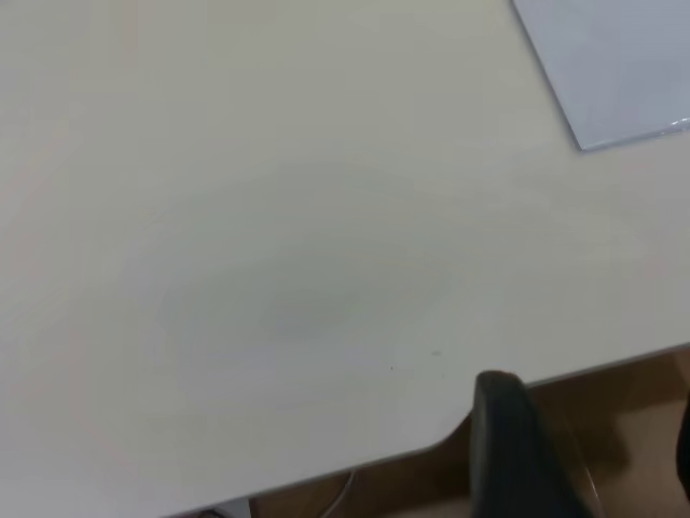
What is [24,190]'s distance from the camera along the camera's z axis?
537 mm

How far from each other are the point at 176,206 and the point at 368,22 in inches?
9.48

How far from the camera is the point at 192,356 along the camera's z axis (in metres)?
0.479

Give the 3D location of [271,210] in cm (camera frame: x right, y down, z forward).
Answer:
(-6.5, -4.5, 52.5)

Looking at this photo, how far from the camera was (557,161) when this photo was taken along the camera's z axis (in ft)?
1.755

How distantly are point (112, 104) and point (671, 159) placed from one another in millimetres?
463

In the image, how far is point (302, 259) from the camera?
0.507m

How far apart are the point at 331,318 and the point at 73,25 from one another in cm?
36.8

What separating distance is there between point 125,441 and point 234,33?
1.182 ft

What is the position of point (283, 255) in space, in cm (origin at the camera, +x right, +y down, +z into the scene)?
(-5.4, -0.9, 50.9)

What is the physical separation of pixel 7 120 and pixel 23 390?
0.780 ft

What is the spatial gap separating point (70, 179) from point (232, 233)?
0.470 feet

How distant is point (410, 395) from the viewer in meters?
0.464

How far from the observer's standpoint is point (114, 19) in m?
0.604

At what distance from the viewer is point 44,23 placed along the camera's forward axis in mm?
606

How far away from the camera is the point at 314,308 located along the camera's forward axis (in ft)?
1.613

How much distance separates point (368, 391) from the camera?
466 millimetres

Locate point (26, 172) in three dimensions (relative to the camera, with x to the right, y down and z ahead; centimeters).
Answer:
(-26.6, -7.7, 54.4)
